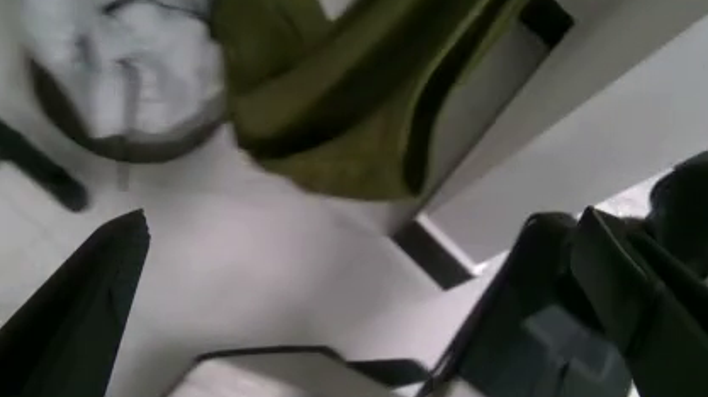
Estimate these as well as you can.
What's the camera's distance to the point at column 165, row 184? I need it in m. ~0.875 metres
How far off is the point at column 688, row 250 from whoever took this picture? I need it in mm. ~402 millimetres
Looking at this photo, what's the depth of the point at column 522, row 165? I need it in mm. ~762 millimetres
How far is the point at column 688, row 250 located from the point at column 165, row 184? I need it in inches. ~28.5 inches
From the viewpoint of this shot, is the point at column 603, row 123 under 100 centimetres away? Yes
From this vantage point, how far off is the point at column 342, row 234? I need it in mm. ~980 millimetres
